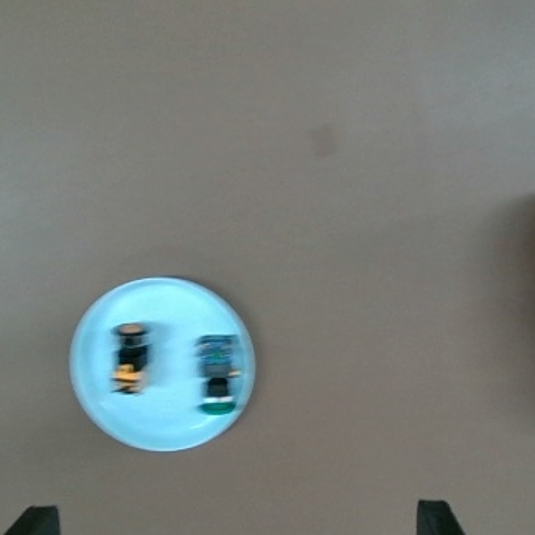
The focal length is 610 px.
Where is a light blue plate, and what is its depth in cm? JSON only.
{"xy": [162, 419], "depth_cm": 64.8}
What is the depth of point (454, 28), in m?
0.59
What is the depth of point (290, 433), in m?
0.65
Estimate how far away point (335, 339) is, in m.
0.63
